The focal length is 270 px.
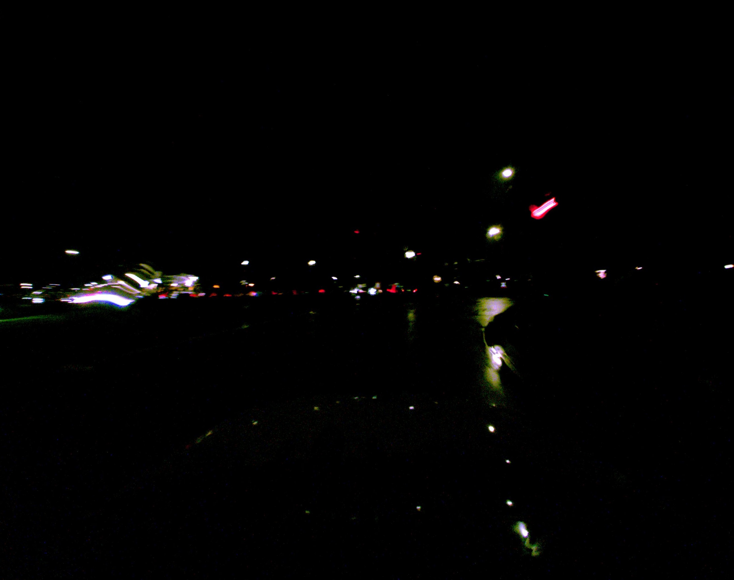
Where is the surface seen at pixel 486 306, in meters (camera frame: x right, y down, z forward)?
(7.51, 1.16, 18.12)

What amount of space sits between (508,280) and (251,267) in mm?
38834

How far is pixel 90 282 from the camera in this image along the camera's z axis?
35.2 meters

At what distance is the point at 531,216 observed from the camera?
16.7ft

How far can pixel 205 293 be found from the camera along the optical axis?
211 ft

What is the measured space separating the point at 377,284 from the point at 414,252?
8023 millimetres

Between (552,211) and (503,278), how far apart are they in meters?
44.7

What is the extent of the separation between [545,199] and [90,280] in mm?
49407

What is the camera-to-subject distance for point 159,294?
57.7m

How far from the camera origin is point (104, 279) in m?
36.0

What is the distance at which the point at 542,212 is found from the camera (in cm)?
498

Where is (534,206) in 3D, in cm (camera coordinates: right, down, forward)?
(298, -148, 505)

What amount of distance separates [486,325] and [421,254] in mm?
36292

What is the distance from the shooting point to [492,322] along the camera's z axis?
9.82 metres

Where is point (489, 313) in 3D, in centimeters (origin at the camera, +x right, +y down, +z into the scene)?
(617, 131, 1445)

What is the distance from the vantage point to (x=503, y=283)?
45.5 m

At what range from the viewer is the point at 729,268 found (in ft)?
24.6
